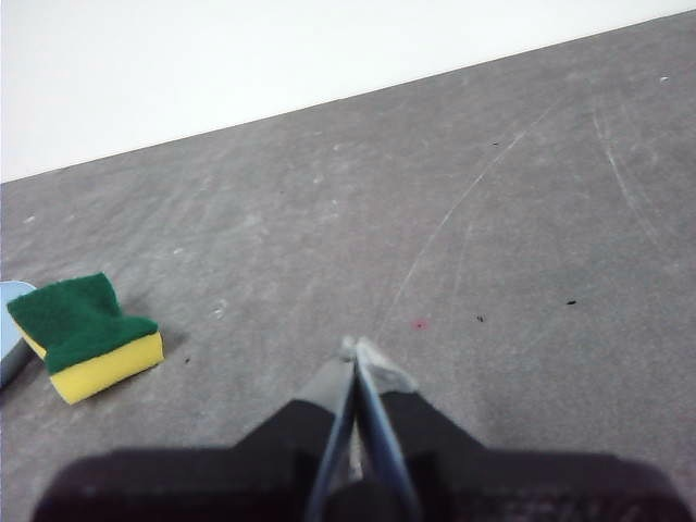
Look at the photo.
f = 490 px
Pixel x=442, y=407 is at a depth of 25 cm.
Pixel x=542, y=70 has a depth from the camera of 61 cm.
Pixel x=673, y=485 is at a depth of 19 cm.
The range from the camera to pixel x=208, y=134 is 76 cm.
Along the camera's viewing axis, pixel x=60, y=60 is 72 cm out.
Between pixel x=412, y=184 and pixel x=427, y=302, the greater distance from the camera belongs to pixel x=412, y=184.
